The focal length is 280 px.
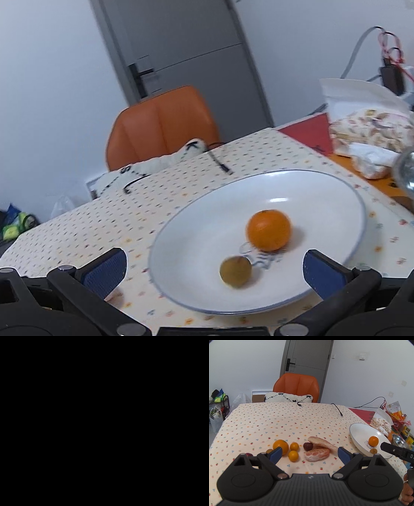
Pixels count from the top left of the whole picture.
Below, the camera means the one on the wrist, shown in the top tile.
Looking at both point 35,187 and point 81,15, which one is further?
point 35,187

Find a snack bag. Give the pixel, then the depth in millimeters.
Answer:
[373, 133], 320 millimeters

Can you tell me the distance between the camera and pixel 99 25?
153.6 centimetres

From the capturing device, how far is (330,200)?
25.6 centimetres

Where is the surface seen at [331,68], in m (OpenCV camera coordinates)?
(0.509, -0.419, 1.018)

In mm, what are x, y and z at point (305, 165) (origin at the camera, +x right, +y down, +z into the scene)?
(147, -5, 397)

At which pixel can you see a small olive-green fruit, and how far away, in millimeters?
[235,271], 219 millimeters

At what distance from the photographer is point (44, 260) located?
0.418 meters

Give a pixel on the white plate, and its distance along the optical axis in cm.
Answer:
[205,222], 31.7 cm

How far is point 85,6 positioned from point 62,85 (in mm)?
555

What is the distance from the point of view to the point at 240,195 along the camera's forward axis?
33.2 centimetres

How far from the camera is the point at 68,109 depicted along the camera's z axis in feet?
5.410

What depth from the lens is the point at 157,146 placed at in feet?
3.542

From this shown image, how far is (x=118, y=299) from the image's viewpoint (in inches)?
10.39

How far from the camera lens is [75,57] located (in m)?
1.566

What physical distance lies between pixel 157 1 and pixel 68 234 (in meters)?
1.630

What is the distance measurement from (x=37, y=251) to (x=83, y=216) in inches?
5.11

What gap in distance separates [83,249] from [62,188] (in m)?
1.590

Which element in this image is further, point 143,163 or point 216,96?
point 216,96

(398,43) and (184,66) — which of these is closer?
(398,43)
